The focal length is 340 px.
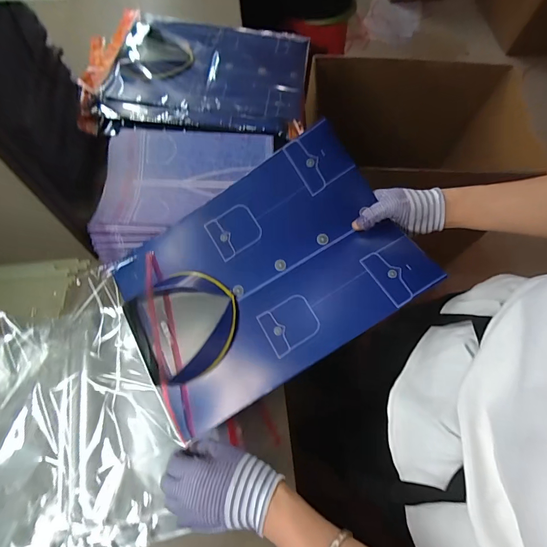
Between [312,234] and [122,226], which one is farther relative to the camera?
[122,226]

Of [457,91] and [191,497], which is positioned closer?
[191,497]

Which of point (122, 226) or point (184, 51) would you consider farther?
point (184, 51)

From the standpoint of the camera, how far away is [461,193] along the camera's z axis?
429 mm

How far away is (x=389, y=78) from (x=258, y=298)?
93.8cm

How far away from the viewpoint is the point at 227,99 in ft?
2.206

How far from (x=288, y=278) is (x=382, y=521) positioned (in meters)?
0.683

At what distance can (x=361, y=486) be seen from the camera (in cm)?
83.1

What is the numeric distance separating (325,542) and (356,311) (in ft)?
0.783

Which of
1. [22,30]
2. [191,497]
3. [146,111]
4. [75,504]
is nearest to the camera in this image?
[191,497]

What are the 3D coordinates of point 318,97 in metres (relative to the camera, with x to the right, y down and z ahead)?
(0.140, -0.544, 1.061)

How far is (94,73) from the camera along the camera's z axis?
707 mm

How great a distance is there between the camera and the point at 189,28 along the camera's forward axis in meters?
0.809

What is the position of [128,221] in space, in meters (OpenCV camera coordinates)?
(-0.238, -0.086, 0.563)

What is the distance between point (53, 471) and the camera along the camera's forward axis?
45.9 cm

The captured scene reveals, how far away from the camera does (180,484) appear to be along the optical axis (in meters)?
0.359

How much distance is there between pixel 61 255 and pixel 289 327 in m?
0.416

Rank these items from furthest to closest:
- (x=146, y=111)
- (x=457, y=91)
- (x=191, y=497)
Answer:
(x=457, y=91) → (x=146, y=111) → (x=191, y=497)

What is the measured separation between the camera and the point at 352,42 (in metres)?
2.162

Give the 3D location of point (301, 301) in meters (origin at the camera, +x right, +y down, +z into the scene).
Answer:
(0.037, 0.038, 0.458)

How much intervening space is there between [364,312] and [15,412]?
513mm

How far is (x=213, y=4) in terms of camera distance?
1.138 meters

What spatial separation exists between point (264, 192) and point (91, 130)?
41.8cm
